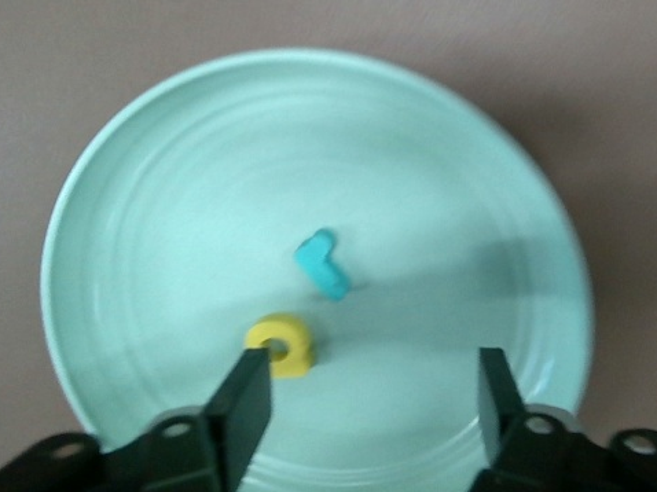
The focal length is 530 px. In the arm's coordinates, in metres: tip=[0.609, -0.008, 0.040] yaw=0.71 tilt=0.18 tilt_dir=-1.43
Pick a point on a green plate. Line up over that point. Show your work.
Green plate: pixel (190, 202)
Going straight down, the gripper lands at: (391, 304)
Offset right in the picture ~ -0.077 m
Offset up in the picture ~ 0.040 m
Picture right, in the arm's axes = (cos(yaw), sin(yaw)) = (cos(0.71), sin(0.71)) = (0.758, 0.652)
Picture up, in the arm's axes = (-sin(yaw), cos(yaw)) = (-0.652, 0.758)
Move = offset right * picture right + offset up * picture up = -0.077 * (0.758, 0.652) + 0.040 * (-0.652, 0.758) = (-0.084, -0.020) m
Goal = tip + move = (0.609, -0.008) + (-0.084, -0.020) = (0.525, -0.028) m
Length of the move = sqrt((-0.084)**2 + (-0.020)**2) = 0.086 m
Lined up already (within 0.02 m)? 0.086 >= 0.02, so no
